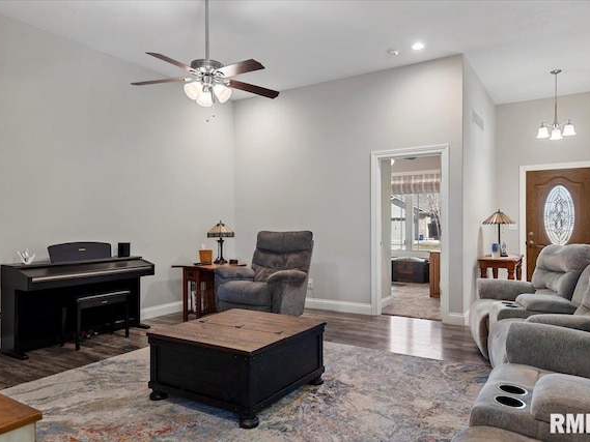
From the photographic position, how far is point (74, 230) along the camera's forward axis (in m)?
4.49

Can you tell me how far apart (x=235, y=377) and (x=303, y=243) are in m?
2.69

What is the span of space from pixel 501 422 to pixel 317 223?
445 cm

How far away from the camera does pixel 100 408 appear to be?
2662 millimetres

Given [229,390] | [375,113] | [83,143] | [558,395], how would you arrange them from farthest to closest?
[375,113], [83,143], [229,390], [558,395]

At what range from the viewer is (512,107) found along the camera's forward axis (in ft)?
22.5

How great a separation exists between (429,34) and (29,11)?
12.5 ft

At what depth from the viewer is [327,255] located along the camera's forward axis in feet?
18.9

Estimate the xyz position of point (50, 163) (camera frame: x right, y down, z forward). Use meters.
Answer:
(-2.46, -0.58, 4.29)

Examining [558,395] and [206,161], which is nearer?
[558,395]

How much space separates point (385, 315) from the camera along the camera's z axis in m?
5.37

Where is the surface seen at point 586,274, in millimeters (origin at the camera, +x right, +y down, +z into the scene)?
(2216, 410, 3172)

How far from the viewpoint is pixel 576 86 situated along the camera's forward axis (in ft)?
19.7

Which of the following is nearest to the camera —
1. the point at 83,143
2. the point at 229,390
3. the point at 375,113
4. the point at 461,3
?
the point at 229,390

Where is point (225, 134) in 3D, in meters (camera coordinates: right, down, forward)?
(-1.06, -1.33, 6.46)

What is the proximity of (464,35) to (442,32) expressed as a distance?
254mm

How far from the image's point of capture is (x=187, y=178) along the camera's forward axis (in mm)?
5802

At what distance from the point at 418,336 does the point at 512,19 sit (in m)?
3.22

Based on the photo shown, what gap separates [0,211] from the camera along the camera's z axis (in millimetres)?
3898

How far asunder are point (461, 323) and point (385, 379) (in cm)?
204

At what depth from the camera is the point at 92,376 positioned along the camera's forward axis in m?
3.24

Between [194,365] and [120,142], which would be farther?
[120,142]
